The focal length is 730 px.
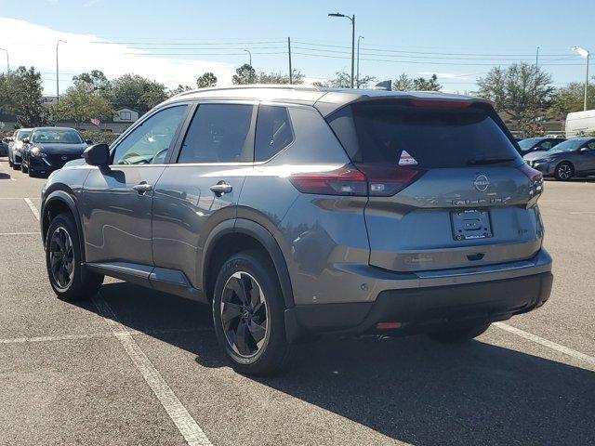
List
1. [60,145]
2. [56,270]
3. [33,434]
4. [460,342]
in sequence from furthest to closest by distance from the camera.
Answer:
[60,145], [56,270], [460,342], [33,434]

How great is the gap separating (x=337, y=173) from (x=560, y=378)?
79.5 inches

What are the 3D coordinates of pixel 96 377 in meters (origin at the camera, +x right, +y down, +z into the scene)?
(-1.24, 0.96, 4.50)

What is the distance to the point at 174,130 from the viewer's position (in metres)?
5.47

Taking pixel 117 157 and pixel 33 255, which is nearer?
pixel 117 157

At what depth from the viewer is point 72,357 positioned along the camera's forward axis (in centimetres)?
491

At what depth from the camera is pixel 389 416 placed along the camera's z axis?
3967 mm

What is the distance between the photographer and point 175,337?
546 cm

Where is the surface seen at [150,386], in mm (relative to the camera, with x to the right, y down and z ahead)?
(-879, 979, 4352)

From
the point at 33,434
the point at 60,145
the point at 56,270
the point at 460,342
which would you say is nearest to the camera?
the point at 33,434

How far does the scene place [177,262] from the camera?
512cm

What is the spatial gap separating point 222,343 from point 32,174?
20974mm

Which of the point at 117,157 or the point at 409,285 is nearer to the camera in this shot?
the point at 409,285

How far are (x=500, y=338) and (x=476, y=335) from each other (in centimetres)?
31

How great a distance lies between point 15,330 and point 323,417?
9.15 feet

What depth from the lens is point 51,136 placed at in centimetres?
2459

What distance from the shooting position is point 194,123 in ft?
17.3

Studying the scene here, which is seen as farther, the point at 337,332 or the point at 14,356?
the point at 14,356

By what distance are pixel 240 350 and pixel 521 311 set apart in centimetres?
176

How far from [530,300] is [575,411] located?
2.28 feet

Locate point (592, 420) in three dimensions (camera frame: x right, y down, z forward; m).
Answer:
(1.61, 1.08, 3.97)

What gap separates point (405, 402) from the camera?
4.18 metres

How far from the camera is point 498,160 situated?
14.7 ft
